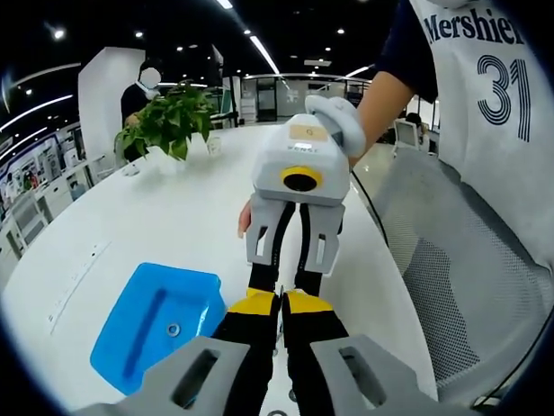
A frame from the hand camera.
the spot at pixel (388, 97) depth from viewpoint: 21.1 centimetres
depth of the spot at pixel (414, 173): 29.7 centimetres
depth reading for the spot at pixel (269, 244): 16.3 centimetres
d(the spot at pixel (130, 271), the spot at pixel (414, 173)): 55.1 centimetres
